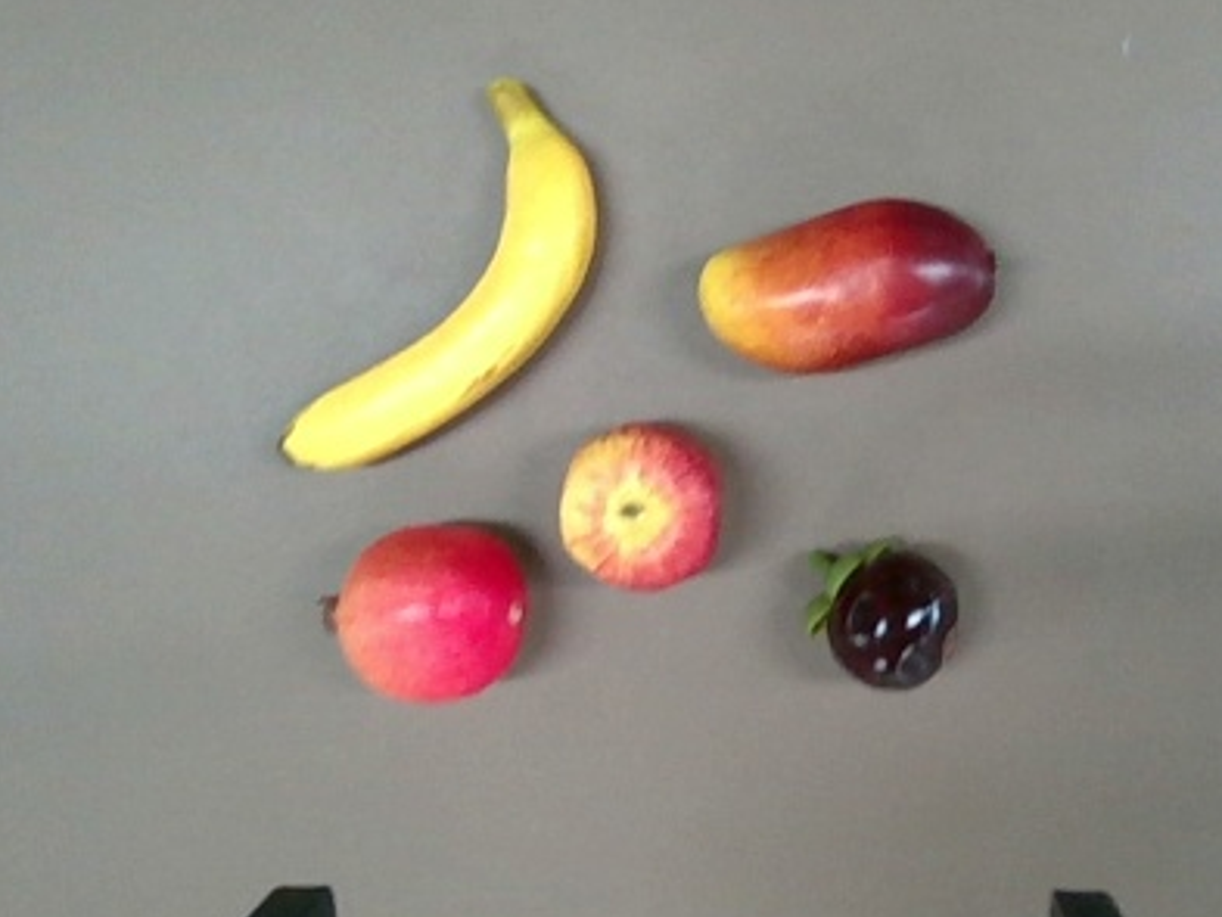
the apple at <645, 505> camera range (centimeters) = 49
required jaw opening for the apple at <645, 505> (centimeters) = 6
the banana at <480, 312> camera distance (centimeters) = 51
